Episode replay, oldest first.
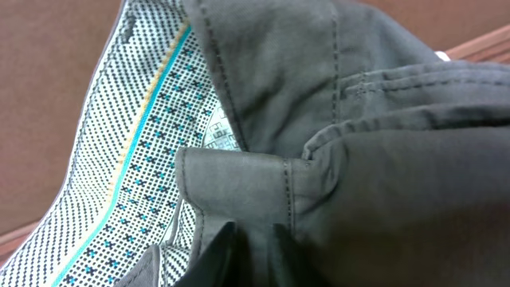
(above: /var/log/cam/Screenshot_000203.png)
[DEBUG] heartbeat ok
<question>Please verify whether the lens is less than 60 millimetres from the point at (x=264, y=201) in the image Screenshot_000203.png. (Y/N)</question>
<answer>N</answer>
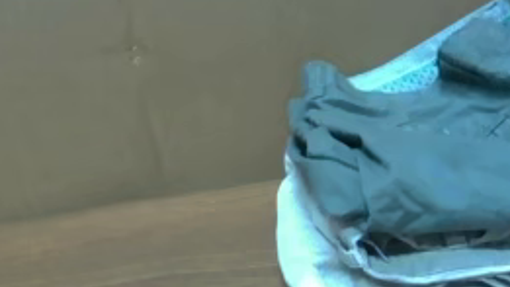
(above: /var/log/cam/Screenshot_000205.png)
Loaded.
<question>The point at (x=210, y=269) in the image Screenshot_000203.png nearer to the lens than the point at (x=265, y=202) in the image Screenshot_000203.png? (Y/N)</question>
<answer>Y</answer>
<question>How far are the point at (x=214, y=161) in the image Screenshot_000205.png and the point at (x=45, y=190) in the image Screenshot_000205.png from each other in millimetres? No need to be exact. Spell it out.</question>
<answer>One hundred eighty-one millimetres</answer>
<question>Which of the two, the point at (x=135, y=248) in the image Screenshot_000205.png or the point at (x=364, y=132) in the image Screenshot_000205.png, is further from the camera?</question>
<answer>The point at (x=135, y=248) in the image Screenshot_000205.png</answer>
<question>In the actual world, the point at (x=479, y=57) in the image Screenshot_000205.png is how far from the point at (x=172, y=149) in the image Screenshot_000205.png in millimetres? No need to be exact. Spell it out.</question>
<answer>Two hundred ninety-three millimetres</answer>
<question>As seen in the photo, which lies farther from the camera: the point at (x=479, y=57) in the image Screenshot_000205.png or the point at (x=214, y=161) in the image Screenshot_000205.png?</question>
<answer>The point at (x=214, y=161) in the image Screenshot_000205.png</answer>
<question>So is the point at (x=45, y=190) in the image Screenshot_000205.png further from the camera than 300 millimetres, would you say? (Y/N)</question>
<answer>Y</answer>
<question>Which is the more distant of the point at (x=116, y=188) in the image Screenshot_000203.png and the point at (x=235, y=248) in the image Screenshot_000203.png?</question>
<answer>The point at (x=116, y=188) in the image Screenshot_000203.png</answer>
